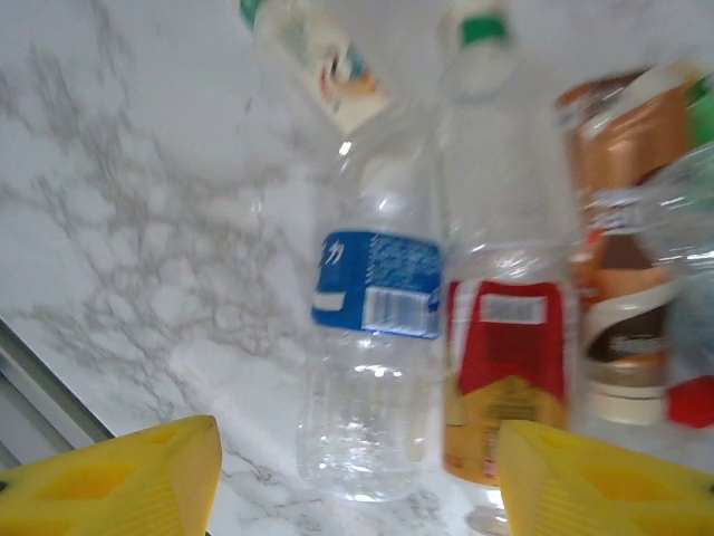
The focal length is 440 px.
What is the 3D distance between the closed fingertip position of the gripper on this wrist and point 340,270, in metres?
0.12

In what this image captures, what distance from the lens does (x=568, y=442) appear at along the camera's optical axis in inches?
3.10

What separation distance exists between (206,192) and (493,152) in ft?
0.58

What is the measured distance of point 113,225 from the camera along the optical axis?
0.937ft

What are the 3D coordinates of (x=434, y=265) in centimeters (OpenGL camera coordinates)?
(3.6, 0.3, -20.5)

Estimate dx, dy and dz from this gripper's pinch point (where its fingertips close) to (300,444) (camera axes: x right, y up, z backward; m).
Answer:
(-0.032, -0.062, -0.155)

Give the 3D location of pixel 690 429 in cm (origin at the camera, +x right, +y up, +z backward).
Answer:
(15.5, -7.3, -20.2)

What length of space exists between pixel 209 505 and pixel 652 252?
0.20 m

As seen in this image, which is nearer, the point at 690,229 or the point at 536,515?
the point at 536,515

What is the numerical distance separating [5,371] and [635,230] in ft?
1.21

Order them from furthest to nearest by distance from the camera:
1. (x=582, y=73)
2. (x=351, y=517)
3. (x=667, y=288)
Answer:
(x=582, y=73), (x=351, y=517), (x=667, y=288)

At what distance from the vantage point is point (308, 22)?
0.22 metres

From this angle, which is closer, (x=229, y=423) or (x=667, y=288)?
(x=667, y=288)

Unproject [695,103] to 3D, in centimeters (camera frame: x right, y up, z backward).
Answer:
(17.0, 8.5, -21.9)

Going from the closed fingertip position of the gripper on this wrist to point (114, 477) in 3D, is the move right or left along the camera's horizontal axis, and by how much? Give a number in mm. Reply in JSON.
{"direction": "left", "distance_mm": 40}

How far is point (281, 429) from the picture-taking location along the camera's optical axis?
0.830ft

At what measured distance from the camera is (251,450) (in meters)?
0.25

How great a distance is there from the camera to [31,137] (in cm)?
30.3

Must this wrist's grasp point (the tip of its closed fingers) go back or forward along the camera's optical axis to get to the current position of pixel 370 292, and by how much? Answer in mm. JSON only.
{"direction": "forward", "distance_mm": 101}

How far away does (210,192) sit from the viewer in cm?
28.0

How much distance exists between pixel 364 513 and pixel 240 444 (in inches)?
3.15

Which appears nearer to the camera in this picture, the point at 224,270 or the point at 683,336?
the point at 683,336

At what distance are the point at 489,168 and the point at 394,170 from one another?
4.6 centimetres

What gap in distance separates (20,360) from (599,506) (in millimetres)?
335

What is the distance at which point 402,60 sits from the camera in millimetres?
277

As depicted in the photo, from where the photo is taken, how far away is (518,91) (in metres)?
0.21

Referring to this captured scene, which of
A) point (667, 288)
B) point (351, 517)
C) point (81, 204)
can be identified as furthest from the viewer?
point (81, 204)
